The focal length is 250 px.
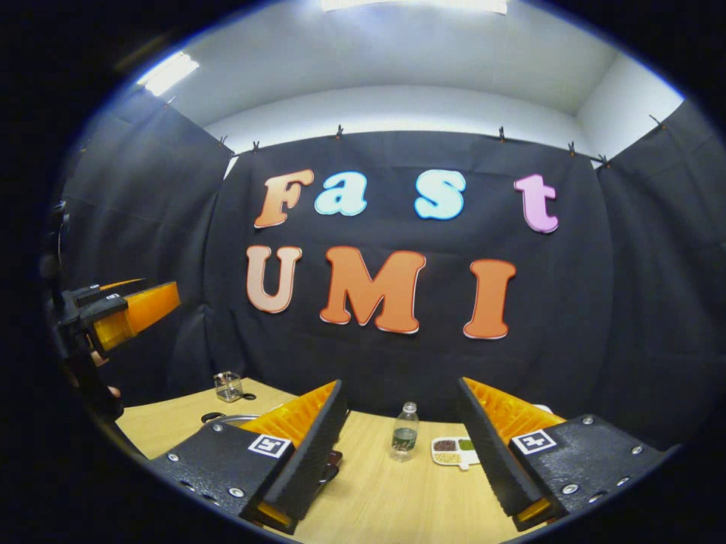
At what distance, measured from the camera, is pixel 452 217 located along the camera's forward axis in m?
0.754

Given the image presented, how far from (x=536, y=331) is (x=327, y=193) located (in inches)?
36.76

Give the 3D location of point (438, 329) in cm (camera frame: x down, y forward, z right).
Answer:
(19.6, 71.2, 22.7)

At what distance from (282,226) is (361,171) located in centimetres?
40.0

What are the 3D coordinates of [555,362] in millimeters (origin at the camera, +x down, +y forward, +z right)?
(310, 560, 601)

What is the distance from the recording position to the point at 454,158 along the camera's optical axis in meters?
0.790

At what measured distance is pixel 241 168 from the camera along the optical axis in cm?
119.4

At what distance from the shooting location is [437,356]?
0.699m

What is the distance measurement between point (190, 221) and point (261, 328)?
0.756 metres

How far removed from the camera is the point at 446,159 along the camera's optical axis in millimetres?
799

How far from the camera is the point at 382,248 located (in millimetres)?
811

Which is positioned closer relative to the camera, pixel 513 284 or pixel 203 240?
pixel 513 284

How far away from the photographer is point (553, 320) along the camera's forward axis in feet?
1.938

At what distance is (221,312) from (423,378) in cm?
90.4

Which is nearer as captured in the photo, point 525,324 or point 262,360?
point 525,324

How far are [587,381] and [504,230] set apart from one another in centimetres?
66.8

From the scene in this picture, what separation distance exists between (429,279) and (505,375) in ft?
1.397

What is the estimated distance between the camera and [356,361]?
0.784 m

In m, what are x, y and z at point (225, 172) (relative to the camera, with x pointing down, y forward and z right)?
(-0.711, 1.256, -0.859)

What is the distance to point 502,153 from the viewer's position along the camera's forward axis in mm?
734

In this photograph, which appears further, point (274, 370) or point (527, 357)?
point (274, 370)
